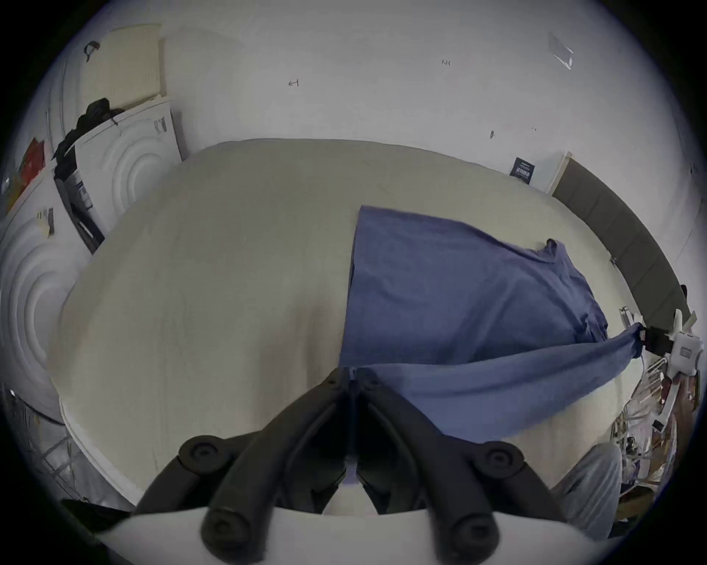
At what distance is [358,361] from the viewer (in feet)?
0.697

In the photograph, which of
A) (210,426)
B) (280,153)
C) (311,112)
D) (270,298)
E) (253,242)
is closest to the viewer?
(210,426)

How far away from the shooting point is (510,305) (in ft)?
0.866

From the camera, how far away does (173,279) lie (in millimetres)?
247

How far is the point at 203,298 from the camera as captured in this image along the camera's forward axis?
236 mm

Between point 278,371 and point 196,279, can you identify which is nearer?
point 278,371

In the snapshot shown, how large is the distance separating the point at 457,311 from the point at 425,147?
0.925 metres

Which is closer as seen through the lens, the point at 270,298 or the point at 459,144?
the point at 270,298

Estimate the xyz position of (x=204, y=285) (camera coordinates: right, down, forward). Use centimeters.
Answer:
(-21.2, 0.4, 24.8)

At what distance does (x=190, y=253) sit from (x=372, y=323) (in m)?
0.317

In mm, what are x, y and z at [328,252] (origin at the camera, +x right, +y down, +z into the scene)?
(-38, -45, 302)

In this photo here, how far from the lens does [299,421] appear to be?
6.3 cm

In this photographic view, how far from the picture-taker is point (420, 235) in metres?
0.330

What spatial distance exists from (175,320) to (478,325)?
40.5 centimetres

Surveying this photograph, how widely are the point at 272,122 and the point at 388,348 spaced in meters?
1.043

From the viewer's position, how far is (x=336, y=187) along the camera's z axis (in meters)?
0.436

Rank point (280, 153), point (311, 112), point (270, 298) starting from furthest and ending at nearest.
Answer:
1. point (311, 112)
2. point (280, 153)
3. point (270, 298)

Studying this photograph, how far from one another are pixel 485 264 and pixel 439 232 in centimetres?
9.7

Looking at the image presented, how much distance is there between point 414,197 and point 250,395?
0.477 metres

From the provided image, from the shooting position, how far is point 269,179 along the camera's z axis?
1.479 feet

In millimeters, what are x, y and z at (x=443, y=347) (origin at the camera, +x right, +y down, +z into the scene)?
(105, 75, 225)

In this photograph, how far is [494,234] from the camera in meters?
0.393

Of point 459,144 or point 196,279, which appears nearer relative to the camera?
point 196,279
